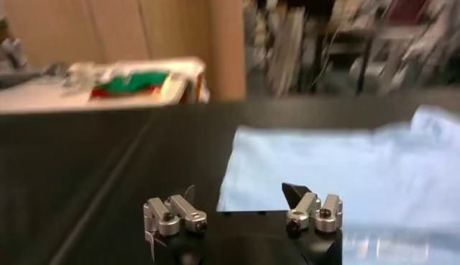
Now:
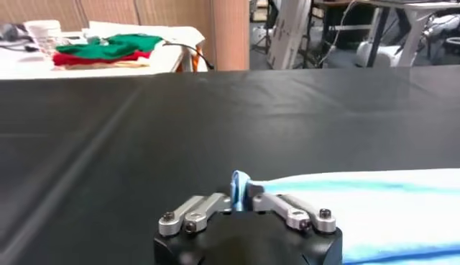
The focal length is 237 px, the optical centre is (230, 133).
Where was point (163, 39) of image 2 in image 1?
[170, 75]
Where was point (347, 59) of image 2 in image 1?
[341, 78]
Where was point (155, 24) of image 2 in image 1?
[163, 52]
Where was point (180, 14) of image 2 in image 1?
[184, 46]
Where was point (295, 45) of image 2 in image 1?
[290, 67]
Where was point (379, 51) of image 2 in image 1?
[367, 74]
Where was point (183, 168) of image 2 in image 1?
[183, 169]
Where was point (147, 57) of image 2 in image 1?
[159, 90]
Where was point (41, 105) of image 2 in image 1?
[86, 130]
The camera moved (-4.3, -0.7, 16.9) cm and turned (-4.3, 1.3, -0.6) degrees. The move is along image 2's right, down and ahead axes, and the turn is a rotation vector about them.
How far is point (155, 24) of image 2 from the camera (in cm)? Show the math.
In image 1: (163, 52)
Lens distortion: small
Without the rotation = (163, 52) rotated by (4.3, -1.3, 0.6) degrees = (156, 30)
Disparity in y = 30 - 24 = 6 px, too small to triangulate
Depth ≈ 151.4 cm
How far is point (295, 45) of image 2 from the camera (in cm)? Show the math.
In image 1: (290, 67)
Lens distortion: small
Without the rotation = (290, 67) rotated by (4.3, -1.3, 0.6) degrees = (286, 48)
Disparity in x = 286 - 295 = -9 px, too small to triangulate
Depth ≈ 230.6 cm
